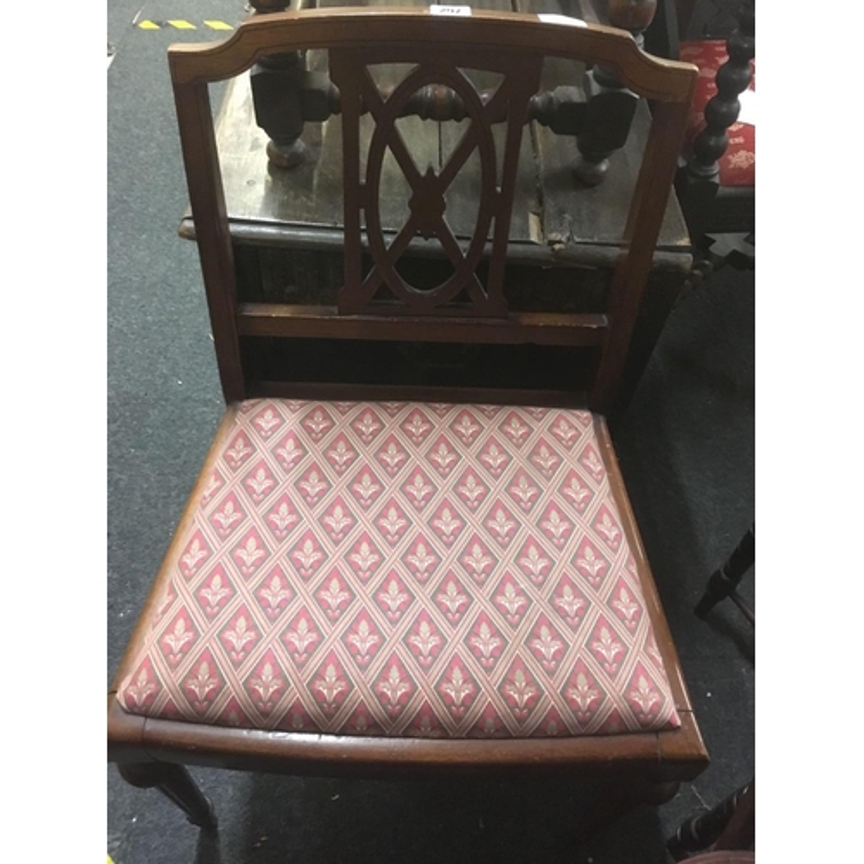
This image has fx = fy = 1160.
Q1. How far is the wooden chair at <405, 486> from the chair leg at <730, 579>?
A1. 53.0 centimetres

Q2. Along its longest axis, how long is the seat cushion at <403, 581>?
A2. 43.6 centimetres

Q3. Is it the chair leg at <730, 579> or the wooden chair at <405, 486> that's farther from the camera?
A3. The chair leg

